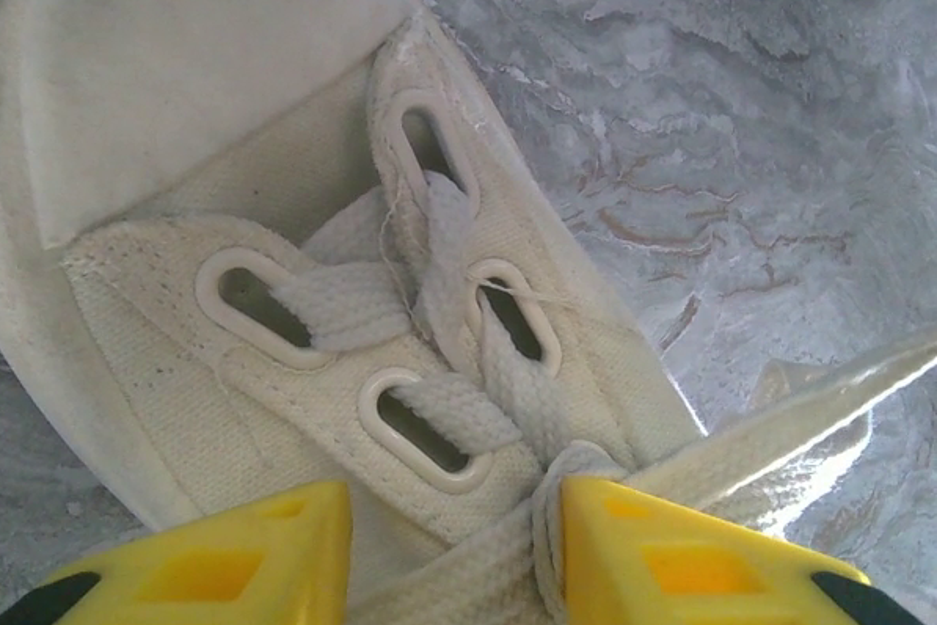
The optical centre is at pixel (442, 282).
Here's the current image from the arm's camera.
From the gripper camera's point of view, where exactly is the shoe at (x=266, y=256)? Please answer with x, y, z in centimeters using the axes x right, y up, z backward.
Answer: [-2.6, 0.4, -9.1]
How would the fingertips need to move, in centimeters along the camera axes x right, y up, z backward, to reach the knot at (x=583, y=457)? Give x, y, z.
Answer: [2.0, 0.8, -0.2]
